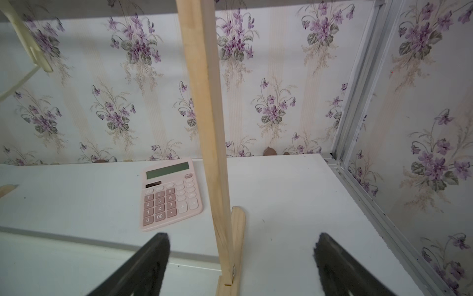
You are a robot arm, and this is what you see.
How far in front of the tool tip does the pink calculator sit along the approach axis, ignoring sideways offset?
That'd be 20.3cm.

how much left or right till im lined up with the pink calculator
Around 14.3cm left.

